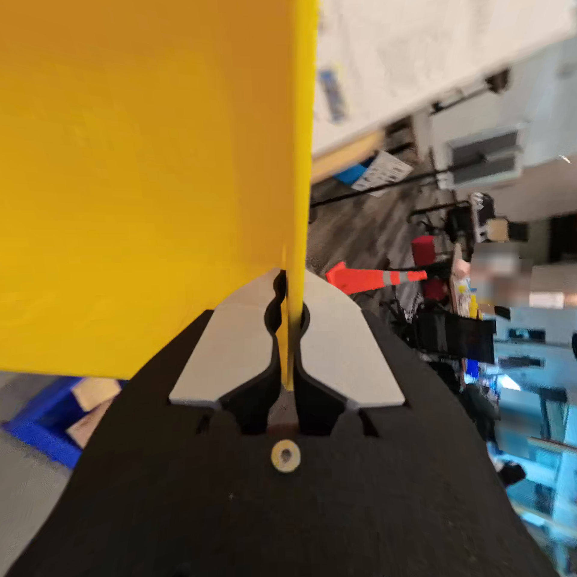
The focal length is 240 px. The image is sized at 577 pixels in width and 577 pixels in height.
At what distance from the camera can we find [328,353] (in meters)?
0.077

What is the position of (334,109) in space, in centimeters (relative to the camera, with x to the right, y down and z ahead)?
(6.1, -23.4, 31.7)

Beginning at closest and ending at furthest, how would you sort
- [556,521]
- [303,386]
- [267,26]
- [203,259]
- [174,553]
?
1. [174,553]
2. [303,386]
3. [267,26]
4. [203,259]
5. [556,521]

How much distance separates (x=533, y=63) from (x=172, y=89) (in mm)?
6856

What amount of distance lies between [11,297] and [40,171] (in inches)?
3.79

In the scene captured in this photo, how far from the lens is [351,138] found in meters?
0.332

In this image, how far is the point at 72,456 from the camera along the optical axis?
0.268 meters

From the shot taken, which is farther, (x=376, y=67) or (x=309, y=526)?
(x=376, y=67)

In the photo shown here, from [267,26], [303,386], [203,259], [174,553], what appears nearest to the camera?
[174,553]

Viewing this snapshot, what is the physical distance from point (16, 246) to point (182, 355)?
20.7 cm

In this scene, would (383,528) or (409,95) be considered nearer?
(383,528)

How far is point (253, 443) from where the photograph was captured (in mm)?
51

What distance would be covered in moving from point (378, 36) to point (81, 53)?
1.039 feet

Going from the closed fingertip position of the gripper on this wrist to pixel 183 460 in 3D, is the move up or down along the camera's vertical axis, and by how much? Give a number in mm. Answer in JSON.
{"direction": "down", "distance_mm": 44}

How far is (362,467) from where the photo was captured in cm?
4.8

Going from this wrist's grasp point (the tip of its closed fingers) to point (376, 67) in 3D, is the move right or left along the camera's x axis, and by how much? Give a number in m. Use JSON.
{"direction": "right", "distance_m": 0.108}

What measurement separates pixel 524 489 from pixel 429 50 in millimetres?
7669

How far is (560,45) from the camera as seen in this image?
3890 millimetres

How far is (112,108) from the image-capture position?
5.25 inches

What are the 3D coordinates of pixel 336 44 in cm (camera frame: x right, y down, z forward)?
(5.7, -28.9, 28.6)

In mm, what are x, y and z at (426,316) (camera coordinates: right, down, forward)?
(1430, 288, 2512)

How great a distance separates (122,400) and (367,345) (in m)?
0.072

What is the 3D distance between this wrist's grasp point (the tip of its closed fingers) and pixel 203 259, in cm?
7.3

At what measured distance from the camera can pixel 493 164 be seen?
1.218 meters

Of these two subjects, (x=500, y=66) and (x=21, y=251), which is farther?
(x=500, y=66)

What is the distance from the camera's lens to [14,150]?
0.484 feet

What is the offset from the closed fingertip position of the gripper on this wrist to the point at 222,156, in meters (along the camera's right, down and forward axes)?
(-0.039, -0.070, 0.003)
